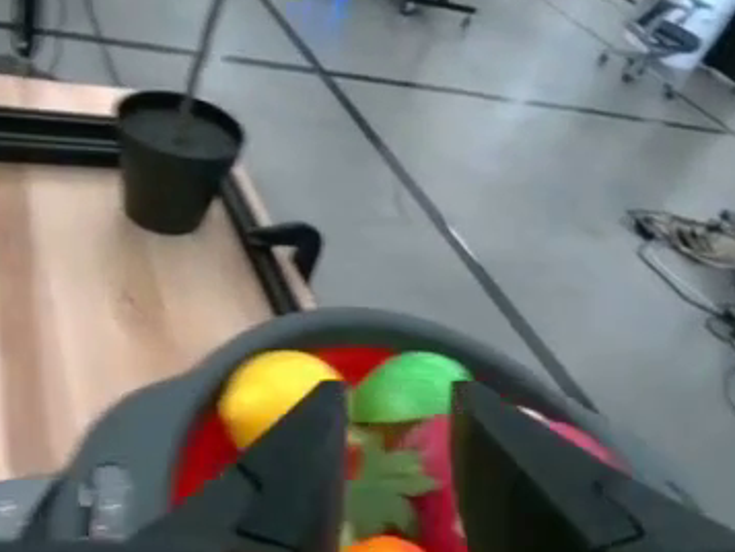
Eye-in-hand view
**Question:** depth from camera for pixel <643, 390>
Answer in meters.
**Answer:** 2.3 meters

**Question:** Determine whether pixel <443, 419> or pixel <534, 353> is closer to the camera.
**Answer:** Pixel <443, 419>

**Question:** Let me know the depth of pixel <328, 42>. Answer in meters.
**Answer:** 3.8 meters

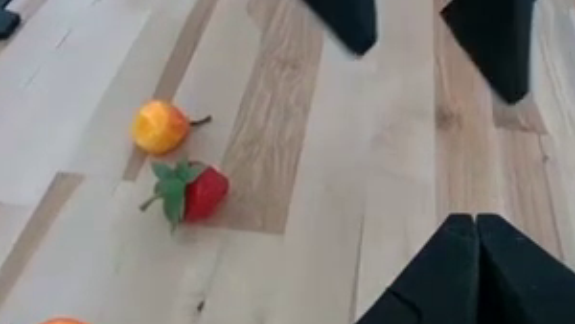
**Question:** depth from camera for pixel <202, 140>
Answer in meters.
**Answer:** 0.4 meters

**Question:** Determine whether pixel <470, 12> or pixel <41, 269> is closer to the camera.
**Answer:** Pixel <470, 12>

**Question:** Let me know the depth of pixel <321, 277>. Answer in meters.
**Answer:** 0.3 meters

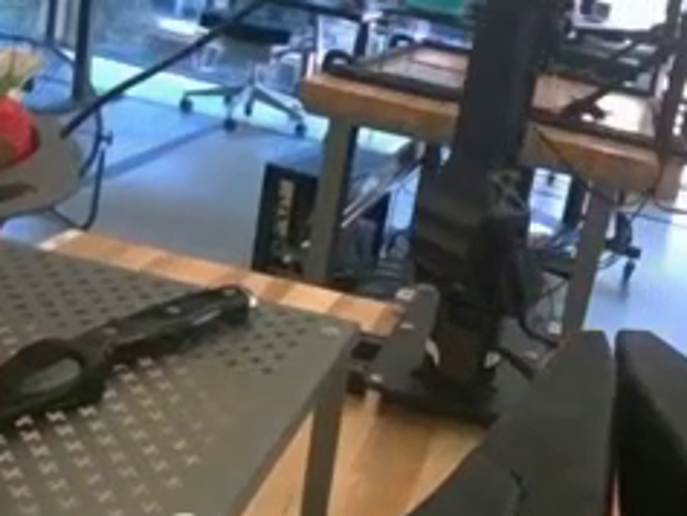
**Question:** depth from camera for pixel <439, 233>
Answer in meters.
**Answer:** 0.7 meters

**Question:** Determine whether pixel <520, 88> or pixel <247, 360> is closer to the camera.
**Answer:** Pixel <247, 360>

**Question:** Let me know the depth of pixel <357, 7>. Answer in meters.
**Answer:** 4.0 meters

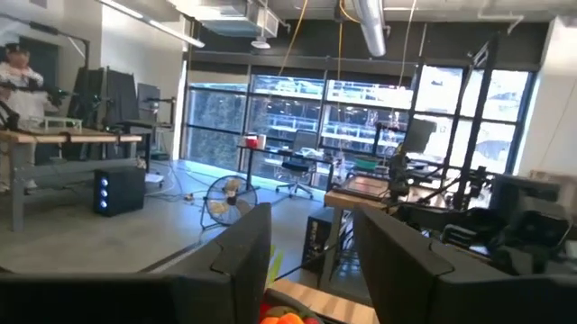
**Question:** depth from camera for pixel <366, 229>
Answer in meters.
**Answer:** 0.1 meters

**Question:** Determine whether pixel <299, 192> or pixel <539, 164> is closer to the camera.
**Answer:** Pixel <539, 164>

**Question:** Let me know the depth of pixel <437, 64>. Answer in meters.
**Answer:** 3.9 meters

